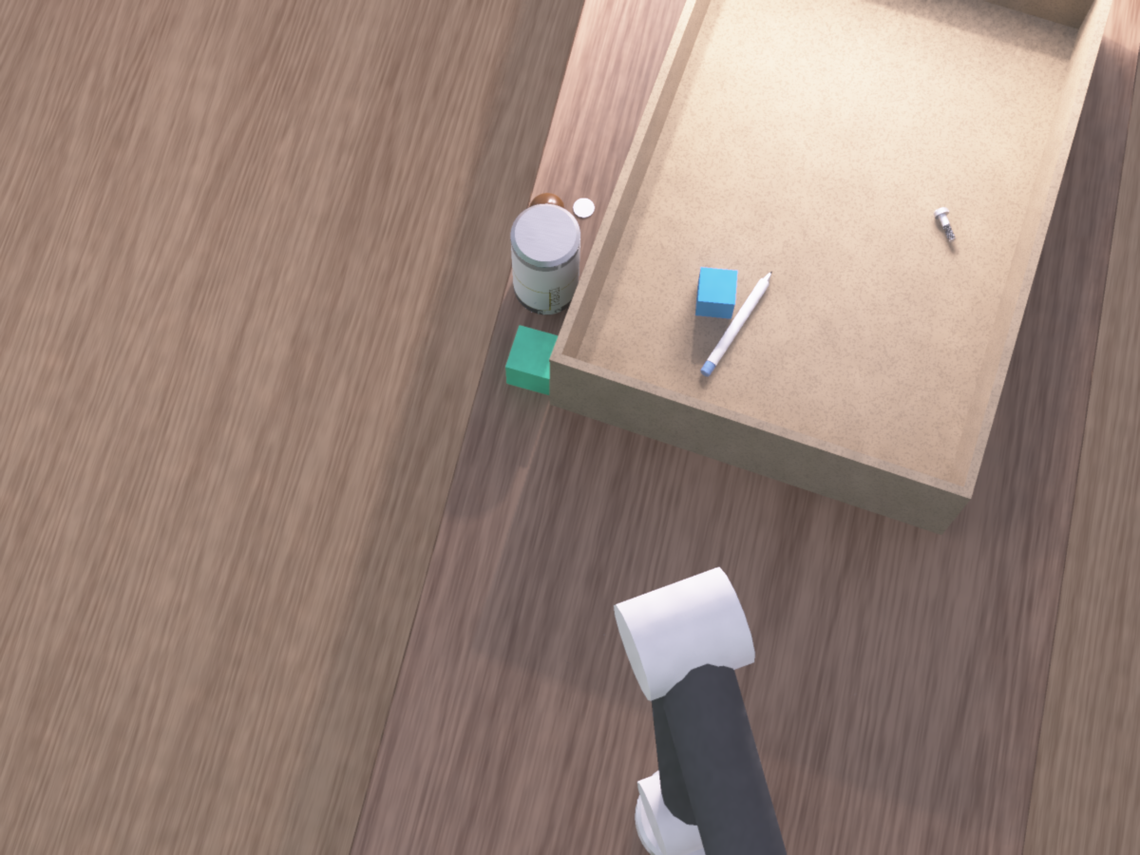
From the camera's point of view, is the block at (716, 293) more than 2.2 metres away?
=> No
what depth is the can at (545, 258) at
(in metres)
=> 1.57 metres
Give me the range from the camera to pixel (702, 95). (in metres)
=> 1.77 metres
